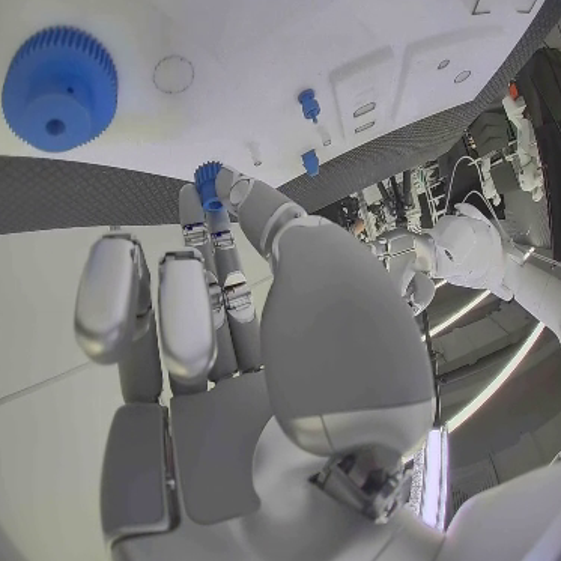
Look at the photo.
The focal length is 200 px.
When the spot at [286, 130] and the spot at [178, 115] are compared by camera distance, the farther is the spot at [286, 130].
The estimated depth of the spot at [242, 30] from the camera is 7 cm.
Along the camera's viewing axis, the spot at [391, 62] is 11 cm out.
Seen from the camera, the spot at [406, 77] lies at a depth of 13 cm.
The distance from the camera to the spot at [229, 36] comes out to 7 cm.
